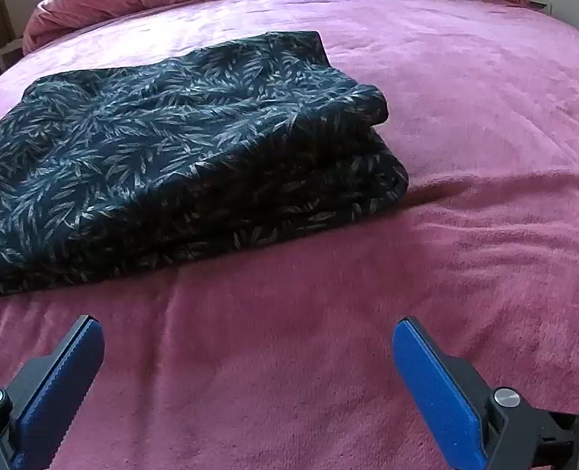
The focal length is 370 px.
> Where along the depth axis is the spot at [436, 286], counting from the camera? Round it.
17 cm
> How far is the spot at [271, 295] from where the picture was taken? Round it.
18 cm
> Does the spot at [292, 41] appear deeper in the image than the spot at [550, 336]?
Yes
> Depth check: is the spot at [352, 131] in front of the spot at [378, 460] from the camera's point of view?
No
